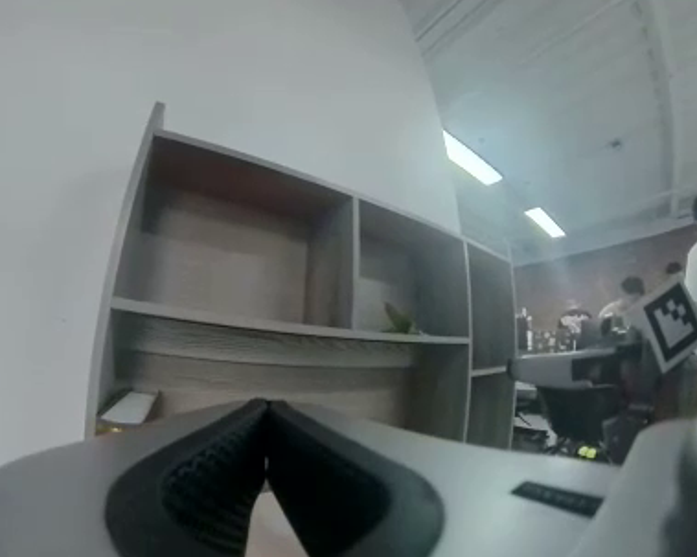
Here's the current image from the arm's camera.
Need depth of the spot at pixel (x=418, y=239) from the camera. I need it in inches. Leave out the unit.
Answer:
24.1
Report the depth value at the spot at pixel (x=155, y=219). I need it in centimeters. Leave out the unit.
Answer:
34.9
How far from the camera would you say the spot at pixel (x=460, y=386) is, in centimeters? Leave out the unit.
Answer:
55.9
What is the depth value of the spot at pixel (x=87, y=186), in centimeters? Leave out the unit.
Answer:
29.1
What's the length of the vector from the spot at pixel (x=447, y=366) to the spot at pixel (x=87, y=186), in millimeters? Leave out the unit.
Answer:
753
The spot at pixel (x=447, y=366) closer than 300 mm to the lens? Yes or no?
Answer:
no
